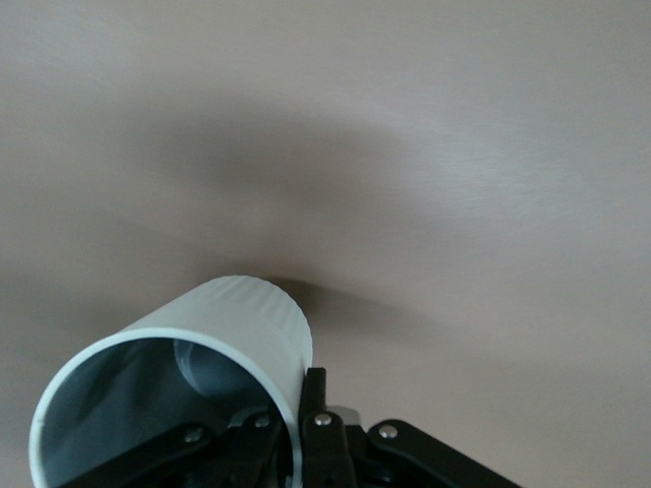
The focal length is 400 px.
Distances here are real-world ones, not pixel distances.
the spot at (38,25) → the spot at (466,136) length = 0.222 meters
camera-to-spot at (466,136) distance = 0.193 meters
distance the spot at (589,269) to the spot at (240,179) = 0.187 meters
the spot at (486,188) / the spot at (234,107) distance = 0.134 meters
